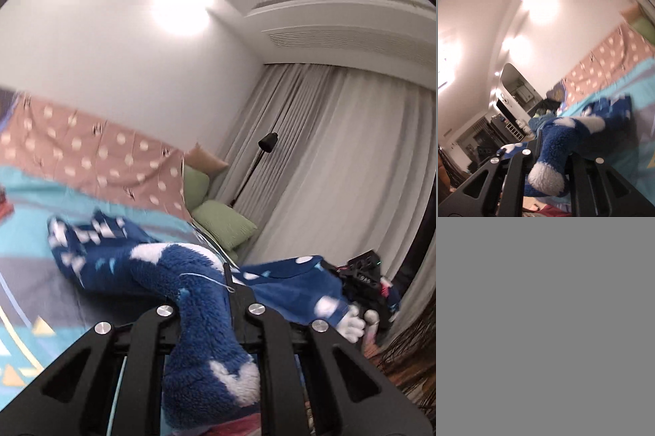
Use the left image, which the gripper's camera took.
**How far does the spot at (x=360, y=90) sit from the pink dotted cloth near (x=96, y=155)?**
213 centimetres

**what depth is the spot at (x=249, y=131) at**
189 centimetres

**Need the closer of the pink dotted cloth near (x=96, y=155) and the spot at (x=214, y=325) to the camera.**
the spot at (x=214, y=325)

**Is the camera closer to the spot at (x=252, y=132) than to the spot at (x=360, y=90)? (yes/no)**
no

**From the camera, how far is the spot at (x=156, y=114)?**
152 centimetres

